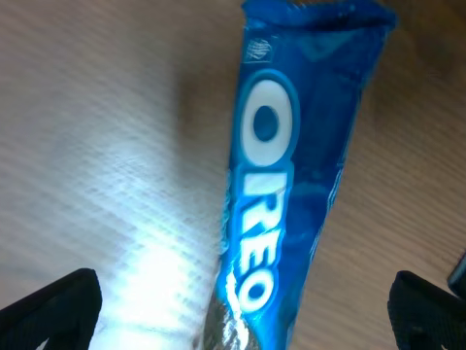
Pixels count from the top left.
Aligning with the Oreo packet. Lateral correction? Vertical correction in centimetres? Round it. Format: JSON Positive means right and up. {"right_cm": 2, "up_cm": 6}
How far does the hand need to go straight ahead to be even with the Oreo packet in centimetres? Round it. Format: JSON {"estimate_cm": 4}
